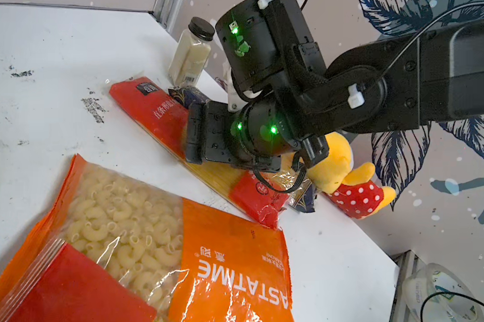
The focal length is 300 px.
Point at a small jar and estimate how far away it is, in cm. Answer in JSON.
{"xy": [192, 49], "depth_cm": 49.3}
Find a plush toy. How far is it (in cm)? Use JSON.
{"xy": [356, 194], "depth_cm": 51.8}
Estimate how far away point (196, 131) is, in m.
0.35
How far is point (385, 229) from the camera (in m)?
0.61
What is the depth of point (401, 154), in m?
0.54
